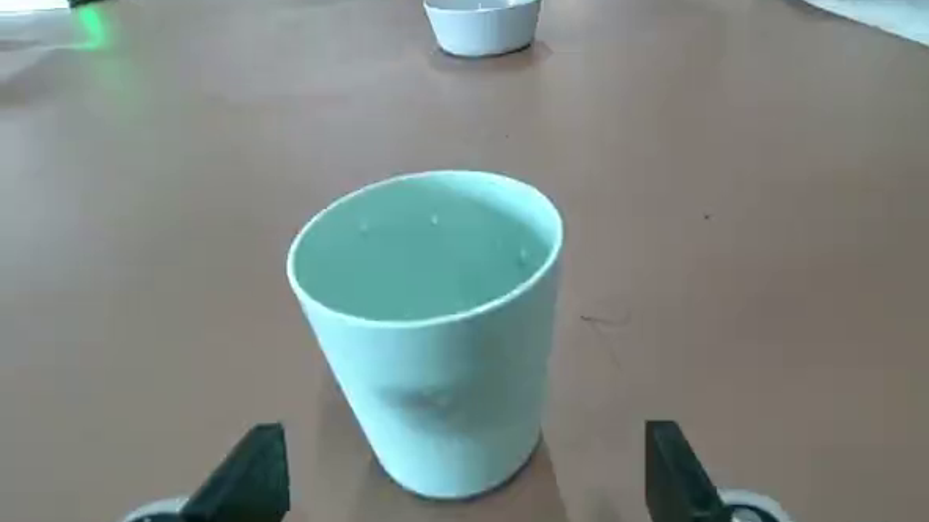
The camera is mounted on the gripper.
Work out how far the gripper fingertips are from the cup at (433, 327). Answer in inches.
That's about 1.3 in.
